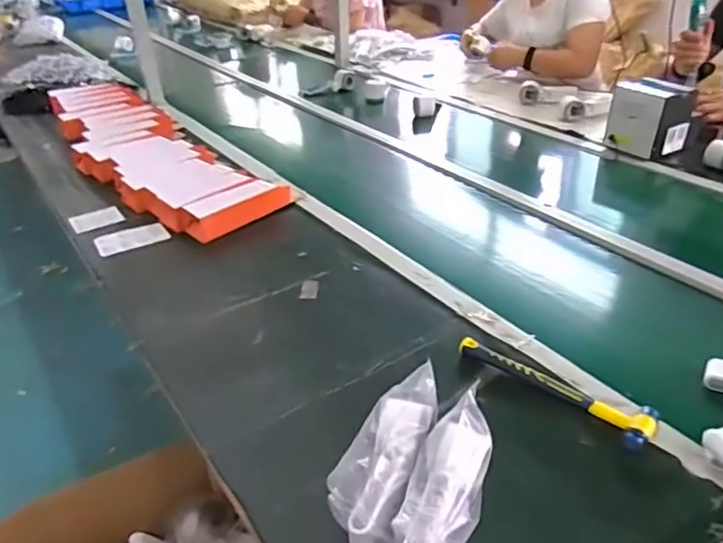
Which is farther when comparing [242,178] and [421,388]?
[242,178]

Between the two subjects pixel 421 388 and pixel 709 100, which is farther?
pixel 709 100

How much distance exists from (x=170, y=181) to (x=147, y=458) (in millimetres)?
558

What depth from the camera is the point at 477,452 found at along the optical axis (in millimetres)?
566

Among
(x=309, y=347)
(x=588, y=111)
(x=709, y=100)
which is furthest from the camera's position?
(x=588, y=111)

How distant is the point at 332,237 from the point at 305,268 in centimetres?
9.4

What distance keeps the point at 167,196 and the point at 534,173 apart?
145.9cm

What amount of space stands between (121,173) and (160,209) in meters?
0.152

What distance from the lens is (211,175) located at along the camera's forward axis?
3.883 feet

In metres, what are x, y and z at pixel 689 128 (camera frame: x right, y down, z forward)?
(0.746, -0.324, 1.300)

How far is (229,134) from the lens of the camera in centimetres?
245.2

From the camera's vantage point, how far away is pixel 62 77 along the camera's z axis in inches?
80.13

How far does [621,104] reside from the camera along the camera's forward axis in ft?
4.228

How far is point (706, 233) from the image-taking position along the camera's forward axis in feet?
5.111

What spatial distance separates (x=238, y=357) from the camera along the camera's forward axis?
31.20 inches

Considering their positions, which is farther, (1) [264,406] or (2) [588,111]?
(2) [588,111]

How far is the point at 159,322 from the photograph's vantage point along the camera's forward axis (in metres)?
0.837

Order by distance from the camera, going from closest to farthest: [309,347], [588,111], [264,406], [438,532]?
[438,532] → [264,406] → [309,347] → [588,111]

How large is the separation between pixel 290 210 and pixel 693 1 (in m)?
1.096

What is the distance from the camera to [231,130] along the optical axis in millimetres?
2479

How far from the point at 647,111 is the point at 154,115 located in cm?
118.8

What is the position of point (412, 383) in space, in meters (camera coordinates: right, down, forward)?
(0.054, 0.118, 0.606)

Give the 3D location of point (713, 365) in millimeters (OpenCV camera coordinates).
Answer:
(447, 120, 729)
